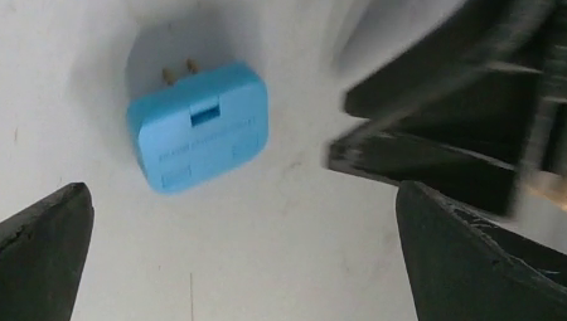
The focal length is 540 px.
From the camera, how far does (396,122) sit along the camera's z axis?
0.736 feet

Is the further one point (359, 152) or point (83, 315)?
point (83, 315)

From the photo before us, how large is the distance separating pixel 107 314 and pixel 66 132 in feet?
0.357

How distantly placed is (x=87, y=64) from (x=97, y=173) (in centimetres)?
5.4

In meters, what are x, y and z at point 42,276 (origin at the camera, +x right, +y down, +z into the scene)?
(-0.051, 0.024, 0.113)

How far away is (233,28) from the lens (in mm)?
264

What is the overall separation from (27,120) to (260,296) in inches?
7.20

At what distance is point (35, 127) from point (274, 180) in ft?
0.441

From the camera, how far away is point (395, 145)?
229 mm

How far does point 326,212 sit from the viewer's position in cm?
34.6

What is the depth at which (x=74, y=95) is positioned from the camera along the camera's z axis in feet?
0.778

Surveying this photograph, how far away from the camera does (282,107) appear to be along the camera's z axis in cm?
29.8

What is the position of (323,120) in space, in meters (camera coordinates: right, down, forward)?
(0.022, -0.024, 0.316)

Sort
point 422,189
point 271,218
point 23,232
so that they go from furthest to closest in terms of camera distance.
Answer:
1. point 271,218
2. point 422,189
3. point 23,232

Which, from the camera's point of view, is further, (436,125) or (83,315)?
(83,315)

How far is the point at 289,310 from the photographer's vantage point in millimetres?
364

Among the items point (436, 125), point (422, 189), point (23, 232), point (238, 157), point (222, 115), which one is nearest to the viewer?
point (23, 232)

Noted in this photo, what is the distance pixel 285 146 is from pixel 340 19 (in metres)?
0.077

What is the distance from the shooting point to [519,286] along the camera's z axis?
0.278 feet

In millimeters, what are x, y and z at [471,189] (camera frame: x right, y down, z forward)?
(76, 11, 224)

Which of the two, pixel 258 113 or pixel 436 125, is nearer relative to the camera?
pixel 436 125

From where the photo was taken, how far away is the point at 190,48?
25.7cm

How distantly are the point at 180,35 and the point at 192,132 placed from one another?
48mm
